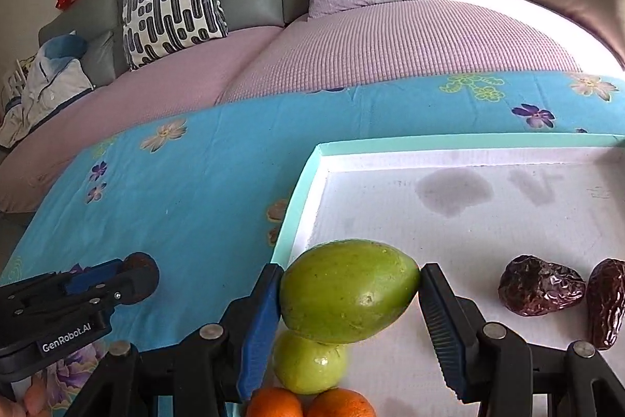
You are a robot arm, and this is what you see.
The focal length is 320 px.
Would the smooth green oval fruit at column 343, row 290 go between two walls 3 centimeters apart? No.
Camera-to-tray at column 469, row 203 range? Answer in centimetres. 23.0 centimeters.
From the smooth green oval fruit at column 343, row 290, how far is the tray at column 469, row 203? Answer in centimetres. 16.2 centimeters.
Checking: how far is the smooth green oval fruit at column 343, row 290 from my camera right now? Answer in centimetres. 10.1 centimeters.
